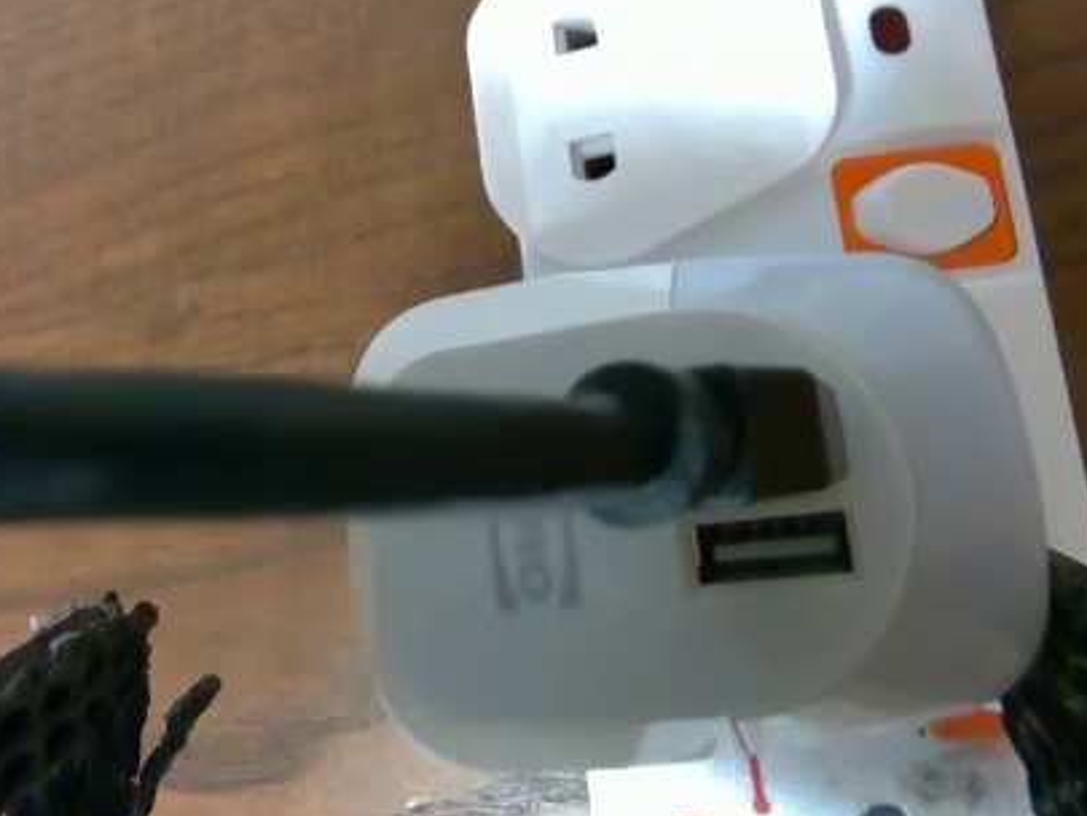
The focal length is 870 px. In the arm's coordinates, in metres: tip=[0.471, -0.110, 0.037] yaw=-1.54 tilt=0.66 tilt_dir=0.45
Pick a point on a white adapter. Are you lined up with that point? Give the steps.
White adapter: pixel (575, 637)
Where the gripper would land if lowered straight down: (532, 656)
Offset right in the picture: about 0.009 m
Offset up in the picture: about 0.005 m
Picture right, in the arm's axes = (cos(yaw), sin(yaw)) = (cos(-1.54), sin(-1.54)) = (0.031, -1.000)
Picture up, in the arm's axes = (-sin(yaw), cos(yaw)) = (1.000, 0.031)
Move = offset right * picture right + offset up * picture up = 0.009 * (0.031, -1.000) + 0.005 * (1.000, 0.031) = (0.005, -0.009) m
New position = tip + move = (0.471, -0.110) + (0.005, -0.009) = (0.476, -0.119) m
Length of the move = sqrt(0.005^2 + (-0.009)^2) = 0.010 m
Lined up (within 0.02 m)? 0.010 < 0.02, so yes
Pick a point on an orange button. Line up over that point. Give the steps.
Orange button: pixel (975, 157)
Where the gripper would land if lowered straight down: (532, 656)
Offset right in the picture: about 0.051 m
Offset up in the picture: about 0.058 m
Picture right, in the arm's axes = (cos(yaw), sin(yaw)) = (cos(-1.54), sin(-1.54)) = (0.031, -1.000)
Picture up, in the arm's axes = (-sin(yaw), cos(yaw)) = (1.000, 0.031)
Move = offset right * picture right + offset up * picture up = 0.051 * (0.031, -1.000) + 0.058 * (1.000, 0.031) = (0.060, -0.049) m
New position = tip + move = (0.471, -0.110) + (0.060, -0.049) = (0.531, -0.159) m
Length of the move = sqrt(0.060^2 + (-0.049)^2) = 0.077 m
Lined up before moving (within 0.02 m)? 0.077 >= 0.02, so no
